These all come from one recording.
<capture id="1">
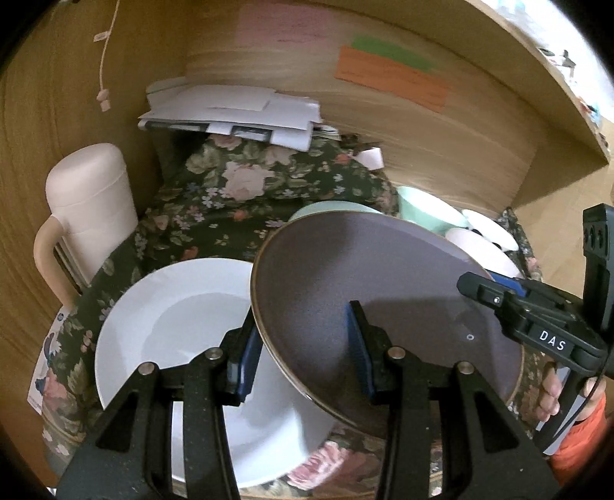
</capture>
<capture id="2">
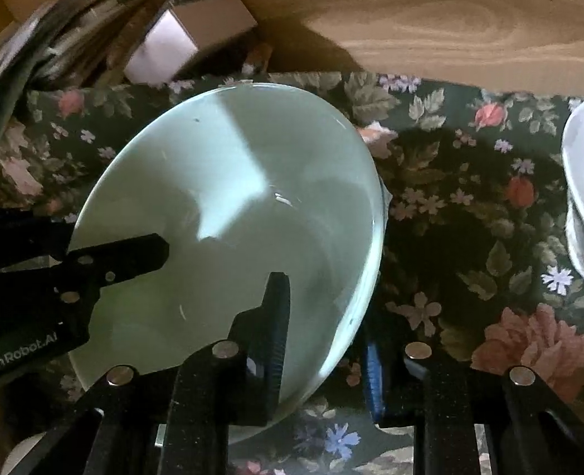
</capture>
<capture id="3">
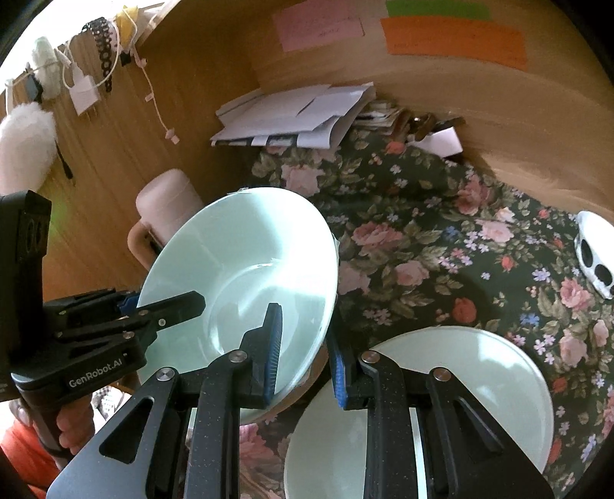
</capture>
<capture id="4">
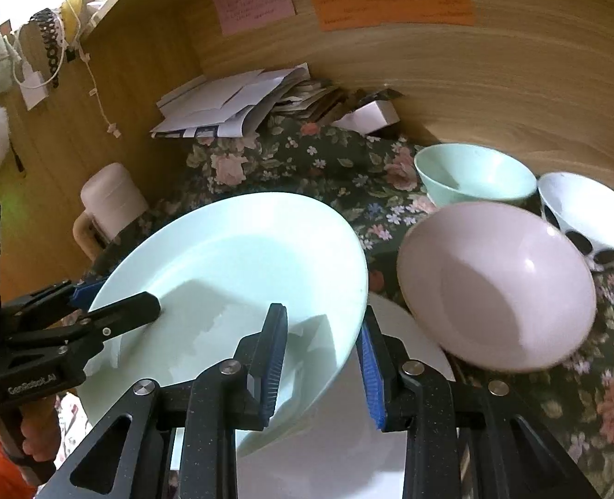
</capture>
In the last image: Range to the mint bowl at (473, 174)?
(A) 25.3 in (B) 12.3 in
(B) 12.3 in
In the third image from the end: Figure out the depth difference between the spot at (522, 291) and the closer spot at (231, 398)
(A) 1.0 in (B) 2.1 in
(B) 2.1 in
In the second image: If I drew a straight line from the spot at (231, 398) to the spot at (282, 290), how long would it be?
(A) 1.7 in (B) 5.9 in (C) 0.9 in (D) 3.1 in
(A) 1.7 in
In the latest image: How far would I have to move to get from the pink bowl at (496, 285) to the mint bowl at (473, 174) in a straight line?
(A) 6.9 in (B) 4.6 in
(A) 6.9 in
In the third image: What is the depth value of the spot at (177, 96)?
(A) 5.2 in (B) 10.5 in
(B) 10.5 in
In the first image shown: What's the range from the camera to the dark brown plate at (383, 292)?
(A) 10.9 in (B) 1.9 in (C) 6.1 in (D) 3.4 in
(C) 6.1 in
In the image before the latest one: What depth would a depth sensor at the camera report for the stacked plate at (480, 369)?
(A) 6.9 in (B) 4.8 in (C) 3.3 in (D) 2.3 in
(B) 4.8 in
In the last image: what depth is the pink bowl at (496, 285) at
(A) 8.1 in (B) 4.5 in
(A) 8.1 in
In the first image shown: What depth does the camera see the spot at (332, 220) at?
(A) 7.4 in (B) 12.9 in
(A) 7.4 in
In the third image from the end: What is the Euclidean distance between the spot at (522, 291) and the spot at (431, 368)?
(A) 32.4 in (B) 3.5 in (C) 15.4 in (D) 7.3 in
(B) 3.5 in
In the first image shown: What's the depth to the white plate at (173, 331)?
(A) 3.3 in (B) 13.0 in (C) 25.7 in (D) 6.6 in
(D) 6.6 in
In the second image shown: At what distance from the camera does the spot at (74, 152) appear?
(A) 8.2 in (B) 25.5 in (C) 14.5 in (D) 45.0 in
(A) 8.2 in
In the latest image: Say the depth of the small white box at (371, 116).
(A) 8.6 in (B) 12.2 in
(B) 12.2 in
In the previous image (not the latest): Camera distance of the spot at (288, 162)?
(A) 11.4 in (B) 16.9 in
(A) 11.4 in
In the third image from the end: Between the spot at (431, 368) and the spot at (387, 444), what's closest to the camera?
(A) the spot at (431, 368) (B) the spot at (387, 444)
(A) the spot at (431, 368)
